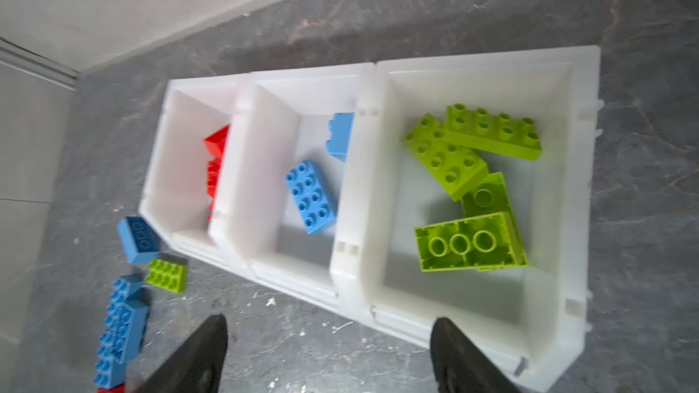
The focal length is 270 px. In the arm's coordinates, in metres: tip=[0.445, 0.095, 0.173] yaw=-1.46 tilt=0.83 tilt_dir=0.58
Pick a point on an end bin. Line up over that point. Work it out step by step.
End bin: at (580, 225)
Spot straight below the gripper: (408, 280)
Offset right in the picture ≈ 0.098 m
Offset up in the picture ≈ 0.034 m
Picture right, in the arm's axes = (cos(yaw), sin(yaw)) = (cos(-1.46), sin(-1.46)) = (0.111, -0.994)
Picture up, in the arm's axes = (-sin(yaw), cos(yaw)) = (0.994, 0.111)
Move = offset right * picture right + offset up * picture up = 0.098 * (0.111, -0.994) + 0.034 * (0.994, 0.111) = (0.045, -0.094) m
Goal = tip + move = (0.445, 0.095) + (0.045, -0.094) = (0.490, 0.001) m
Distance to move = sqrt(0.045^2 + (-0.094)^2) = 0.104 m
Lined up before moving (within 0.02 m)? 0.104 >= 0.02, so no
